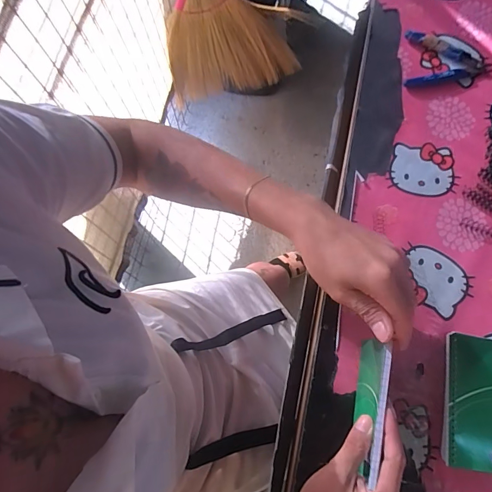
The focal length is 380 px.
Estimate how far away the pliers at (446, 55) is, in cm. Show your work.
Opposite edges: (405, 34), (487, 71)
Real span across the line of sight ≈ 12.0 cm
Apparent span = √((487 - 405)² + (71 - 34)²) = 90 px
Distance from the camera = focal length × real span / apparent span = 380 × 12.0 / 90 = 50.7 cm
